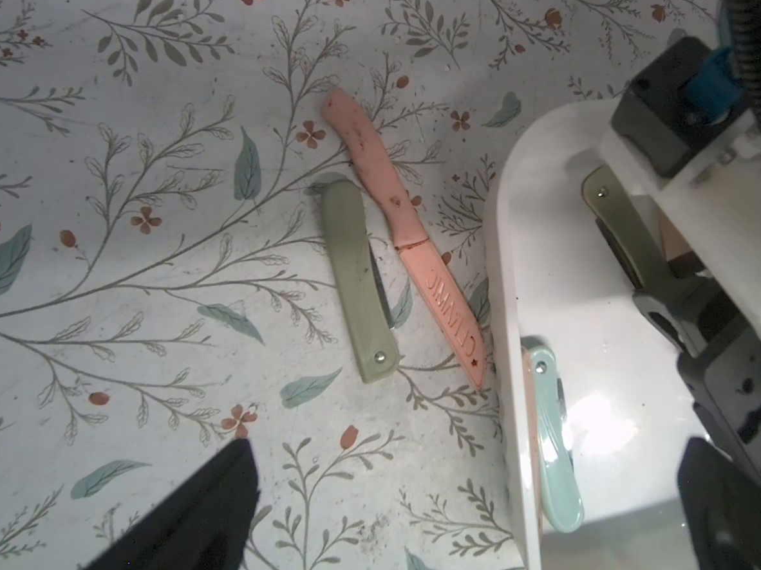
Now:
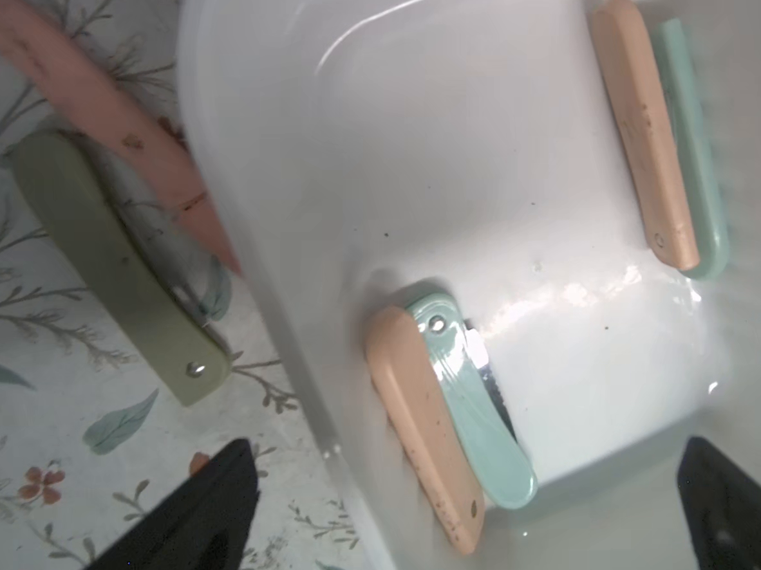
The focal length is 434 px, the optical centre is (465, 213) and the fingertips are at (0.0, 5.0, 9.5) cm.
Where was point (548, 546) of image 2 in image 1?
out of view
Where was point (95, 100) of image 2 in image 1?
[383, 171]
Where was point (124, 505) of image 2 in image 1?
[287, 455]
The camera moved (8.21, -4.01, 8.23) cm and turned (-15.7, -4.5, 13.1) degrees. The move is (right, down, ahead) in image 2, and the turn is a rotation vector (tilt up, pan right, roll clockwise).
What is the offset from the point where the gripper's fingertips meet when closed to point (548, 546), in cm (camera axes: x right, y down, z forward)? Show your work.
Match in image 1: out of view, so can't triangulate
Estimated depth ≈ 18.6 cm
Right of the camera ≈ 3.6 cm
Down from the camera ≈ 13.4 cm
Offset = (right, down, depth) - fingertips = (3.6, 13.4, 18.6) - (0.0, 5.0, 9.5) = (3.6, 8.4, 9.1) cm
Between the fingers? no
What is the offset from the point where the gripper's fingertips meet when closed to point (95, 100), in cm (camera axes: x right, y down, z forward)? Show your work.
Match in image 1: (383, 171)
Lens distortion: small
With the camera's turn undone = (383, 171) rotated by (15.7, 4.5, -13.1) degrees = (392, 64)
Disparity in x = 392 - 95 = 297 px
Pixels from centre = 392 - 465 = -73 px
Depth = (focal length × move right - pixels from centre × move ahead) / disparity = (434 × 8.21 - (-73) × 8.23) / 297 = (3563.14 - (-600.79)) / 297 = 4163.93 / 297 = 14.0 cm
Right of the camera ≈ -12.0 cm
Down from the camera ≈ -3.4 cm
Offset = (right, down, depth) - fingertips = (-12.0, -3.4, 14.0) - (0.0, 5.0, 9.5) = (-12.0, -8.4, 4.5) cm
Between the fingers? no
